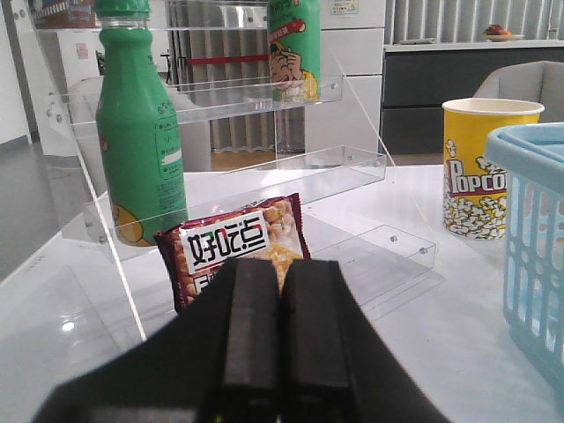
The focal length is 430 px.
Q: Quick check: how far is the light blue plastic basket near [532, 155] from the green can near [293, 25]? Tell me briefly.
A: ~12.2 in
